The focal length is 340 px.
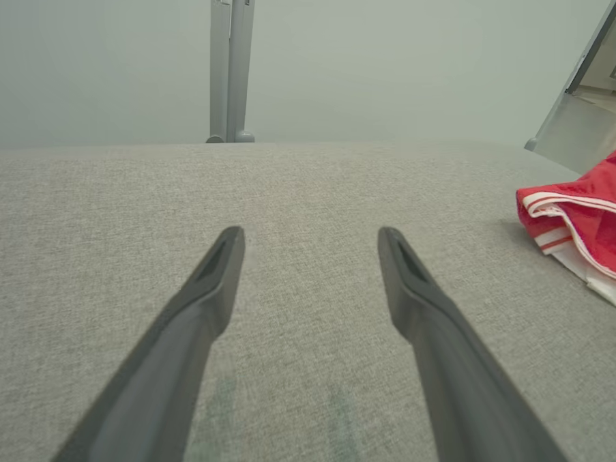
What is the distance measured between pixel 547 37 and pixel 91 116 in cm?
95.9

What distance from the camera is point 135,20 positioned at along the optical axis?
0.43 meters

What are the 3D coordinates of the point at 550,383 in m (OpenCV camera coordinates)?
(0.122, 0.077, 0.168)

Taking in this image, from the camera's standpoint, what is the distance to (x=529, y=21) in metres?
0.69

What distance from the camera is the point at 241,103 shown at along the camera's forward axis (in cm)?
58.9

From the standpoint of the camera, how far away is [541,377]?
0.17m

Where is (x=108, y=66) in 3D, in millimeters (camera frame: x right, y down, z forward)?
(-288, -237, 457)

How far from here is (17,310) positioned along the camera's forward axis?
5.56 inches

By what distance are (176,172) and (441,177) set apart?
9.83 inches

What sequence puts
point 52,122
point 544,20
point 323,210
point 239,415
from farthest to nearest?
1. point 544,20
2. point 52,122
3. point 323,210
4. point 239,415

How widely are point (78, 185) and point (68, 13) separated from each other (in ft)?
1.11

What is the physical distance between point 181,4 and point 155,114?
0.17 m

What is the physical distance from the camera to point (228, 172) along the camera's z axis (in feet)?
0.87

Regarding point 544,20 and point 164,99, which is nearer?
point 164,99

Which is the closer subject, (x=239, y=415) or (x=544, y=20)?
(x=239, y=415)

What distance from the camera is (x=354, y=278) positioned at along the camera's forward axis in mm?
199

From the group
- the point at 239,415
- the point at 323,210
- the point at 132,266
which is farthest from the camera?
the point at 323,210

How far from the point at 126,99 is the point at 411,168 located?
0.44 metres

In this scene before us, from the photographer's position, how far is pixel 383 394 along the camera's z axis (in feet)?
0.49

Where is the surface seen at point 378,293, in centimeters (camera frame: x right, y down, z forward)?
(4.1, 3.6, 19.3)

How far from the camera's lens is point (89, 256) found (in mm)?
172

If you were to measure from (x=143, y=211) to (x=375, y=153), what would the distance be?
240mm

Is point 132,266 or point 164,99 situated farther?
point 164,99
